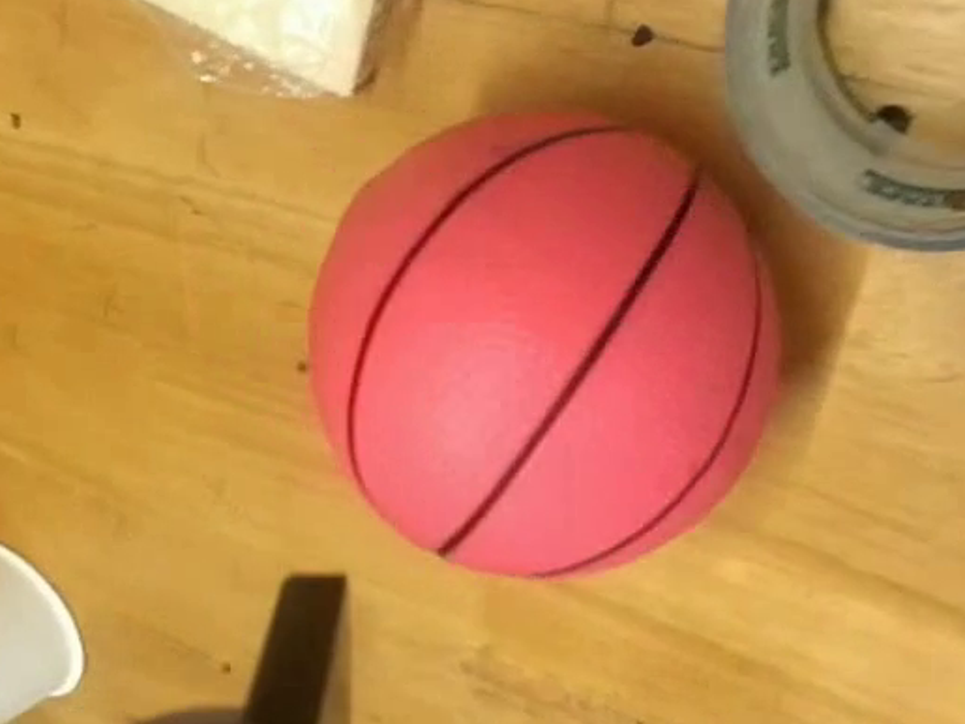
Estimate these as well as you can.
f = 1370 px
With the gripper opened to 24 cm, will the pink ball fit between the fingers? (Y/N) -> Y
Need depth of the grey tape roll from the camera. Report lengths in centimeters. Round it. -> Its depth is about 31 cm.
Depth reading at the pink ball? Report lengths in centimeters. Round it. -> Around 30 cm.
